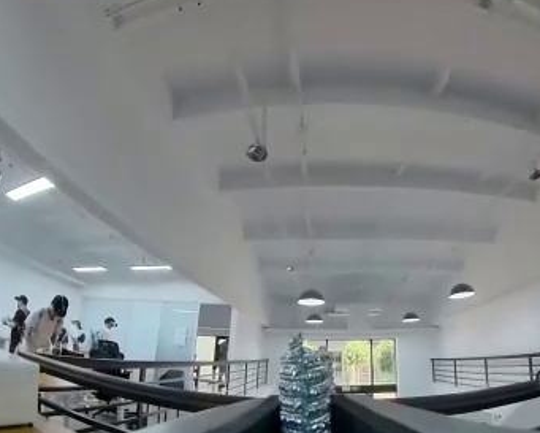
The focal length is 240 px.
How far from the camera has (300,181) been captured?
364.8cm

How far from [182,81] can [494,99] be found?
340.1cm

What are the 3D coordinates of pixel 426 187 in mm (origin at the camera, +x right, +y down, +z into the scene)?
(2373, -546, 3296)

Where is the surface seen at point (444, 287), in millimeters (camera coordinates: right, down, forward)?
(4882, 1787, 5430)

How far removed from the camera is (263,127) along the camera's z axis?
277.7cm

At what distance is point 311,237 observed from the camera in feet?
15.39

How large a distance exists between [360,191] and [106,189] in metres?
3.34

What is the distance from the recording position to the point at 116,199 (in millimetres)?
1959

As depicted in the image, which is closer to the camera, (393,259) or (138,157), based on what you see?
(138,157)

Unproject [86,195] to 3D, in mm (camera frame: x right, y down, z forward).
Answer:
(-1393, -220, 1670)

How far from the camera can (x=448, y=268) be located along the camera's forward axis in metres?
4.85

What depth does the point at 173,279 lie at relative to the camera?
5588mm

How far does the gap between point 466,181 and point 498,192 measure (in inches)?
26.08

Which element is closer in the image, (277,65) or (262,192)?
(277,65)

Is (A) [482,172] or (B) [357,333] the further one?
(B) [357,333]

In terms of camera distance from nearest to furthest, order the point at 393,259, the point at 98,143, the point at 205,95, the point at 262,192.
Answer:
the point at 98,143 → the point at 205,95 → the point at 262,192 → the point at 393,259

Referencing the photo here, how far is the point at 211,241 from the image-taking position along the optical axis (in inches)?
148.33

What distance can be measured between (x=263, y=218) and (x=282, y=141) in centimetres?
173.5

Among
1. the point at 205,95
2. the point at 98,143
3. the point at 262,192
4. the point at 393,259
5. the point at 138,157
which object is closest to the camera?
the point at 98,143

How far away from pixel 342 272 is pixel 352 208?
7.004ft

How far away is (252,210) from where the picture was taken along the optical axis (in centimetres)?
443.7

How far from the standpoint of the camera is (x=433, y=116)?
8.223 ft

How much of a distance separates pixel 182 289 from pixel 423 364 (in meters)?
7.09
